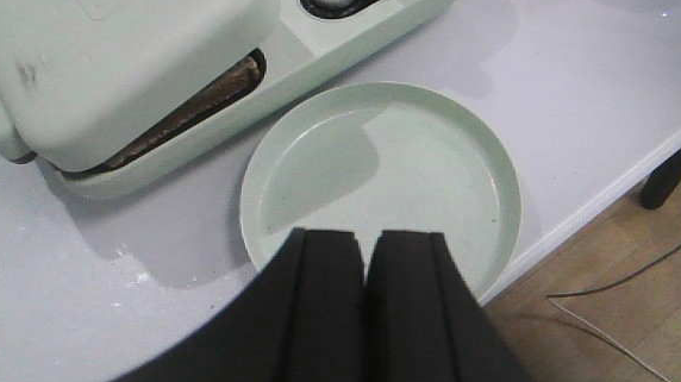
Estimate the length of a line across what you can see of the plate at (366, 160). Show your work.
True size ≈ 18.3 cm
Edges: (248, 164), (520, 202)
Size in pixels = √((520 − 248)² + (202 − 164)²) = 275 px
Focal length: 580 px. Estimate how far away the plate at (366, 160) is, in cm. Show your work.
Depth = focal length × true size / size in pixels = 580 × 18.3 / 275 = 38.6 cm
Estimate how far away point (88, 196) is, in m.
0.36
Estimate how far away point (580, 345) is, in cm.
110.6
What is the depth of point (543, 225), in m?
0.39
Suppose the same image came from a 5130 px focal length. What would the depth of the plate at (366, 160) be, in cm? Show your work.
Depth = focal length × true size / size in pixels = 5130 × 18.3 / 275 = 341.4 cm
